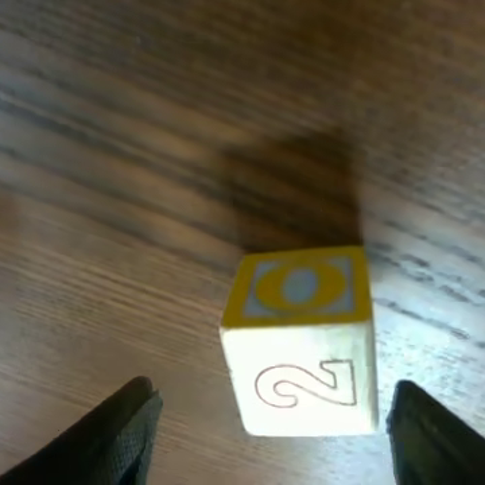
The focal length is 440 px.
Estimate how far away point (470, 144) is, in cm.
9.4
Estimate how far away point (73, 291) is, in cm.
12.2
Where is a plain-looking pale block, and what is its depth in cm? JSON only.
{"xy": [297, 324], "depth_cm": 8.3}
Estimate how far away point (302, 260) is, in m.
0.103
